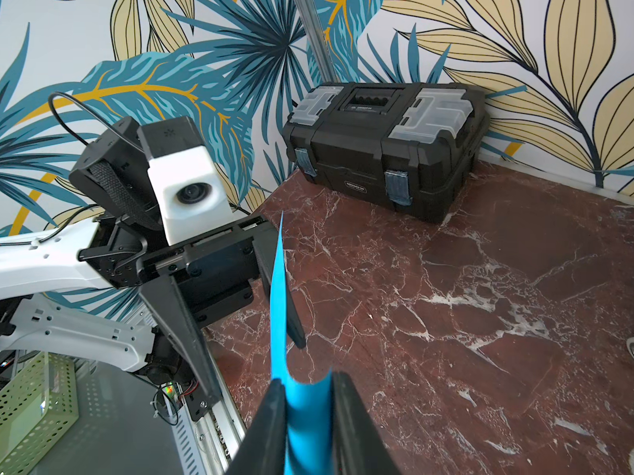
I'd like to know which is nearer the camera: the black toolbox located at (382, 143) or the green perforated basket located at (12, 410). the black toolbox
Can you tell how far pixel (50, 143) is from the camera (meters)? 0.508 meters
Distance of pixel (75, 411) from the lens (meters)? 0.641 meters
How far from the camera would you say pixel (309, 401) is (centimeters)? 7.7 centimeters
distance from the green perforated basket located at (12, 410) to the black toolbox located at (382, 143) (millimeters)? 1162 millimeters
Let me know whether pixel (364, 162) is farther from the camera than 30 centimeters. yes
